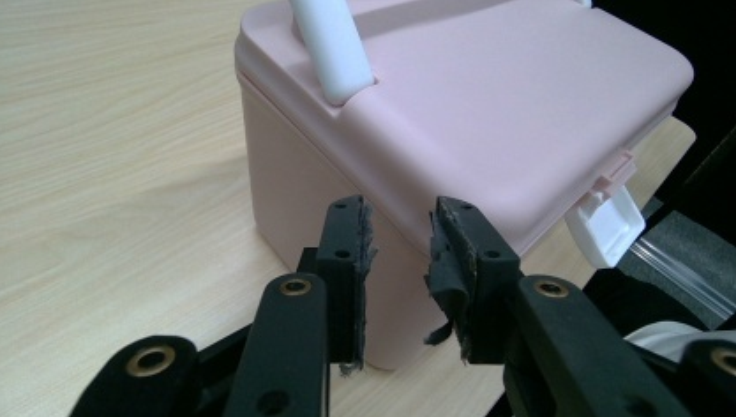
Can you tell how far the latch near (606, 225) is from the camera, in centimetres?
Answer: Approximately 18.4 centimetres.
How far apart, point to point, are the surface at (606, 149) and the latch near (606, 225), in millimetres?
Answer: Approximately 50 millimetres.
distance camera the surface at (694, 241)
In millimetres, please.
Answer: Approximately 1374 millimetres.
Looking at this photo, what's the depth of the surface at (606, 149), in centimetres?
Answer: Approximately 15.1 centimetres.
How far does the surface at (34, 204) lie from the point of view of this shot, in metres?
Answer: Approximately 0.250 metres.
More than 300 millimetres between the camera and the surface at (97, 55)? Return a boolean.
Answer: True
